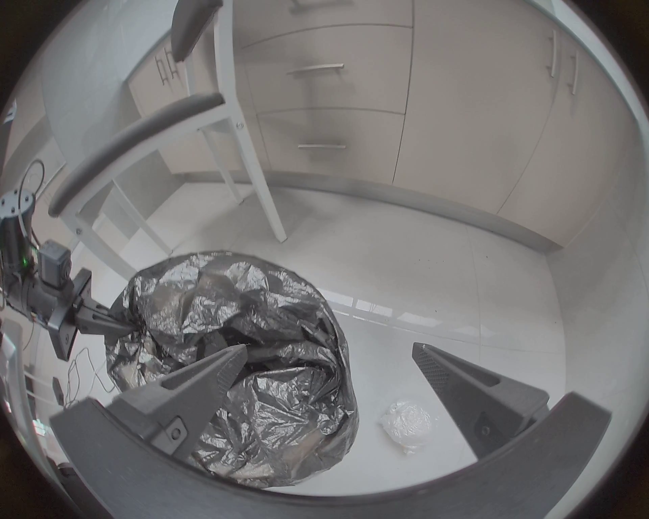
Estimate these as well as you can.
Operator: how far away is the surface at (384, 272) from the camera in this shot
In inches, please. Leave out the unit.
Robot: 18.2
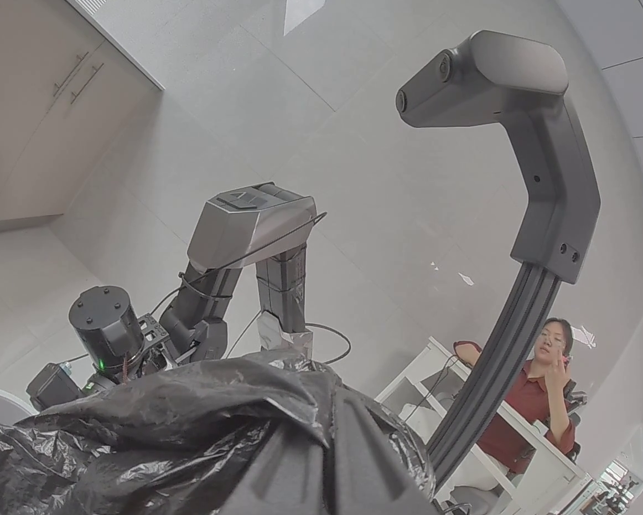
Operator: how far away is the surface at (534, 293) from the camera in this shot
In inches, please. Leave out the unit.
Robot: 7.9
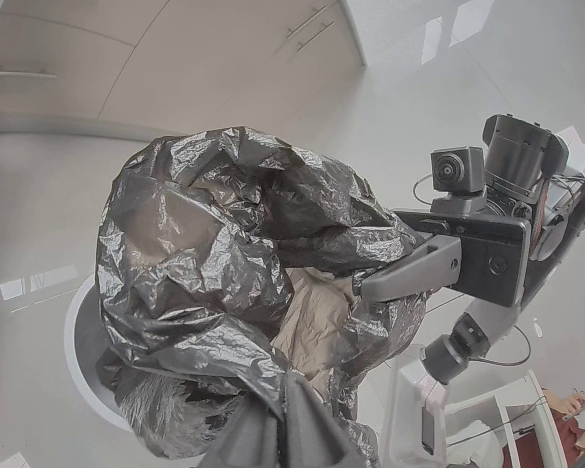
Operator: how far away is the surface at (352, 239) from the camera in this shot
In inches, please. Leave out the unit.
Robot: 4.5
